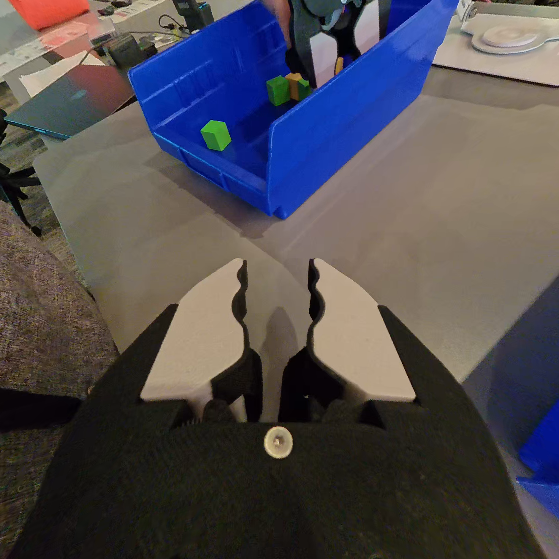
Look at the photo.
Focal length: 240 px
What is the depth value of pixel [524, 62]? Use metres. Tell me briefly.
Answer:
Pixel [524, 62] lies at roughly 0.304m from the camera.
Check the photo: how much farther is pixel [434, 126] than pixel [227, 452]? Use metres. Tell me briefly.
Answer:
Subtracting the depth of pixel [227, 452] from that of pixel [434, 126] gives 0.232m.
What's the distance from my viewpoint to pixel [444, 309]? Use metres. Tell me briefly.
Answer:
Pixel [444, 309] is at a depth of 0.181m.
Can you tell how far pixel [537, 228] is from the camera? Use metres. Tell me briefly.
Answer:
The estimated depth of pixel [537, 228] from the camera is 0.199m.
